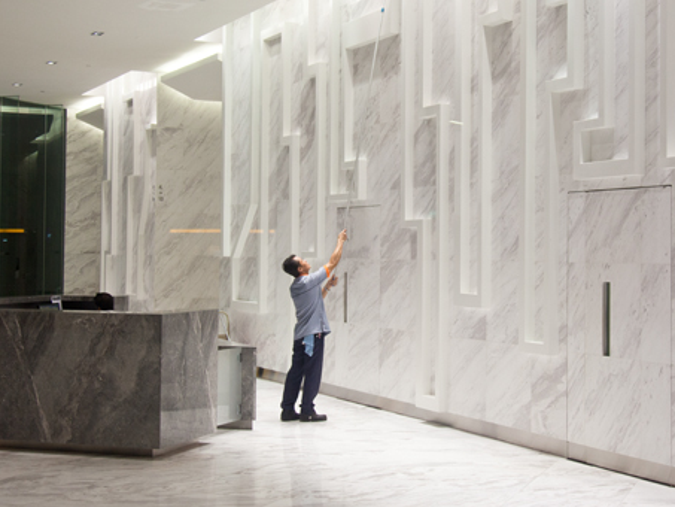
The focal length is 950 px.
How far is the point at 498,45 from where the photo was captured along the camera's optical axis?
8.01 metres

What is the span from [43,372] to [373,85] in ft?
14.3

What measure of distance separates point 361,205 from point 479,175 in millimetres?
2115

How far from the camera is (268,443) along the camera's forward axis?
7989 millimetres

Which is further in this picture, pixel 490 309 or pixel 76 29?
pixel 76 29

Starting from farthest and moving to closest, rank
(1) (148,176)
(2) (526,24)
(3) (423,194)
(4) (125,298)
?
1. (1) (148,176)
2. (4) (125,298)
3. (3) (423,194)
4. (2) (526,24)

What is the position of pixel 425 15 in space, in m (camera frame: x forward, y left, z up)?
(8.90, -0.83, 2.25)

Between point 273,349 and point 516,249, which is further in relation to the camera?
point 273,349

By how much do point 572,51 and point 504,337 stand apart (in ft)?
8.01

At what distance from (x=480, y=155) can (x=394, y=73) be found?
1875 mm

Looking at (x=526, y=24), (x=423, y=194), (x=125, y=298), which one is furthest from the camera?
(x=125, y=298)

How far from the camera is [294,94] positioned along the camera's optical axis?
37.6ft

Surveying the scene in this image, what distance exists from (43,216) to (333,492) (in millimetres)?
13988

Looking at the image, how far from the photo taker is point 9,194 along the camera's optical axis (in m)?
18.1

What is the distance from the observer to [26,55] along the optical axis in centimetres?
1368

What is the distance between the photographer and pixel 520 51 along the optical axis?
768cm

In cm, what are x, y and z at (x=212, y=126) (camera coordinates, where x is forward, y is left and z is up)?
(1506, 196, 201)

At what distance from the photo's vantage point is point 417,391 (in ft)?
29.5

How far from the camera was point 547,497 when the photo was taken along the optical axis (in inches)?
241

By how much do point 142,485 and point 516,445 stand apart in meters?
3.05

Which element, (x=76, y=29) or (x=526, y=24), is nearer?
(x=526, y=24)

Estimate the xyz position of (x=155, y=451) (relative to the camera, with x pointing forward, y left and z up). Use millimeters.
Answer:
(7552, 1402, -1526)

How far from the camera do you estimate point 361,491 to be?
633 cm
